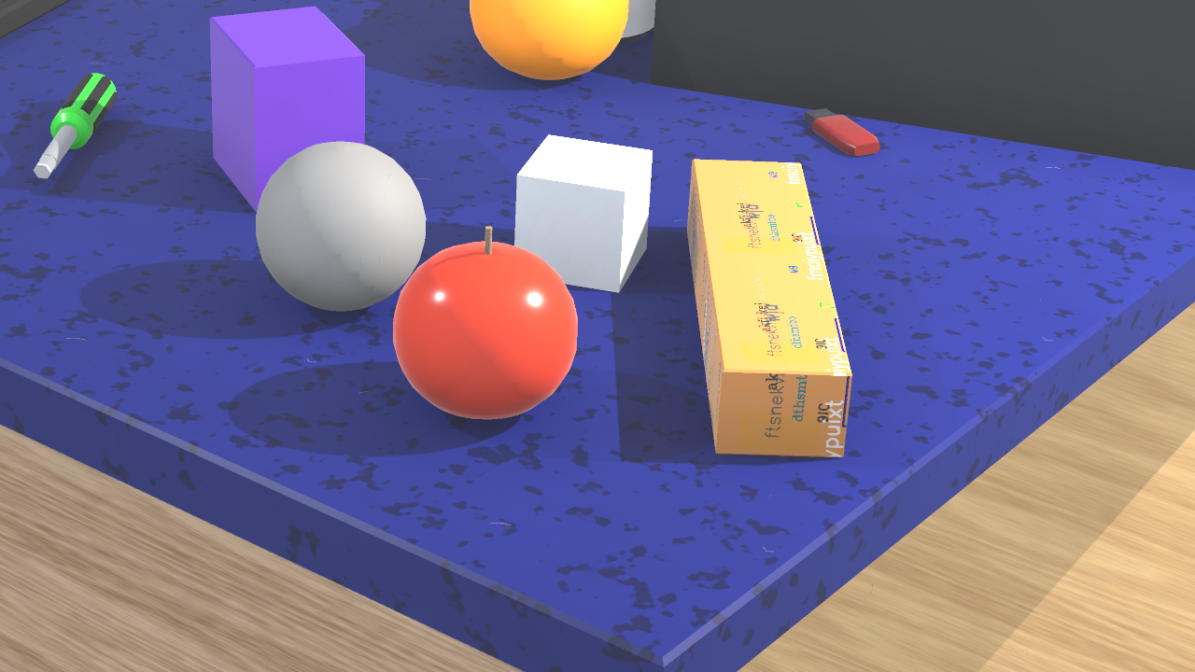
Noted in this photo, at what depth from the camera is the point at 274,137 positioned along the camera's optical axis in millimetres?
1042

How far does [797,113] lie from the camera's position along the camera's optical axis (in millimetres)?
1188

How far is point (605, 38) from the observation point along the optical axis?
118.4 cm

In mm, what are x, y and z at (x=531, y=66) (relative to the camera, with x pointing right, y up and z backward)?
(-32, 130, -1185)

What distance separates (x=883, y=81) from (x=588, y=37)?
14.3 cm

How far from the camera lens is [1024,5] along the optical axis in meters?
1.14

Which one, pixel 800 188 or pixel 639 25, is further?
pixel 639 25

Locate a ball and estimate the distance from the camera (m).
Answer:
(341, 226), 0.935 m

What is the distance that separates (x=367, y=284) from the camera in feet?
3.11

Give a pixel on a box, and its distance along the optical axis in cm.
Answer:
(766, 312), 91.6 cm

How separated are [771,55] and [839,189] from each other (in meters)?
0.11

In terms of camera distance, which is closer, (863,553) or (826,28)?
(863,553)

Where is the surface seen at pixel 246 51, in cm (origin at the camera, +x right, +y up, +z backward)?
(-14.8, 12.0, -103.8)

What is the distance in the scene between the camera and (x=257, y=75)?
102.6 centimetres

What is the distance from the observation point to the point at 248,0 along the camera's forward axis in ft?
4.24

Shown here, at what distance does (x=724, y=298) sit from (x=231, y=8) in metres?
0.46

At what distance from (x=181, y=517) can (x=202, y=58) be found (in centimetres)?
140.2

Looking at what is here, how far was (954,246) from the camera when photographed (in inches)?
41.69

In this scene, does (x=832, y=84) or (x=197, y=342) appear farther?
(x=832, y=84)
